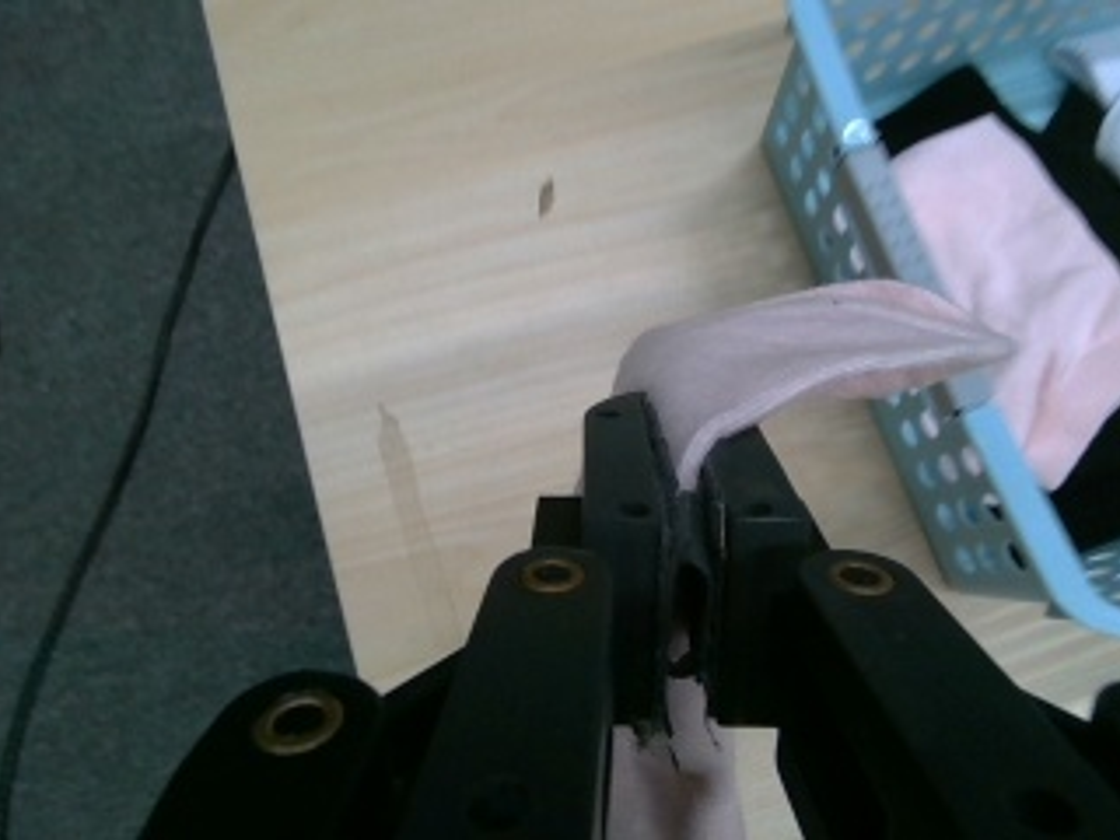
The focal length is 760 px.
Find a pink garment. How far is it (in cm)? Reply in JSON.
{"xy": [1027, 271], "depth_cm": 27.1}
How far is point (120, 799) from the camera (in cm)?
82.3
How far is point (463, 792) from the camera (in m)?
0.05
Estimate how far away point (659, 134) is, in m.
0.30
